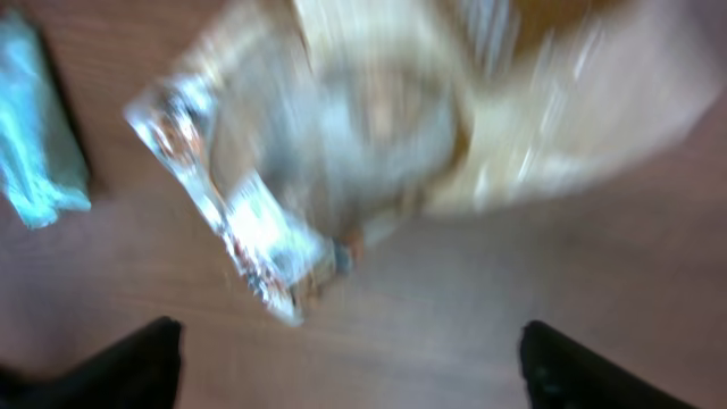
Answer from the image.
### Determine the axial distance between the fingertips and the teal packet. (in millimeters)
146

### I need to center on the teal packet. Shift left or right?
left

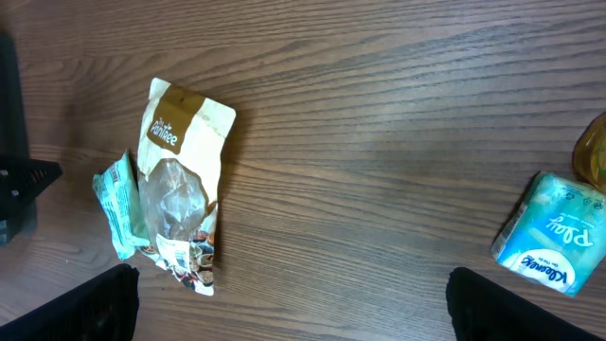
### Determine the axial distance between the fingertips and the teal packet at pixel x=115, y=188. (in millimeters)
269

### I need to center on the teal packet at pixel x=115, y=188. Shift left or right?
left

